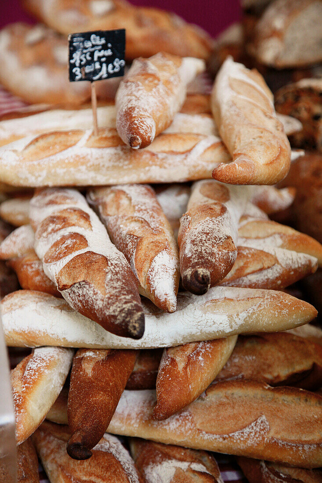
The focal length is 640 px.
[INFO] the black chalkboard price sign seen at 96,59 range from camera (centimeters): 77
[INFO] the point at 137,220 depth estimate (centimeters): 73
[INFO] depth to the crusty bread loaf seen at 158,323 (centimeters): 68
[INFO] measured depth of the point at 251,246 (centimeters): 77
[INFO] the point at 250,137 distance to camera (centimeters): 76
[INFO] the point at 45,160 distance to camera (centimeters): 79
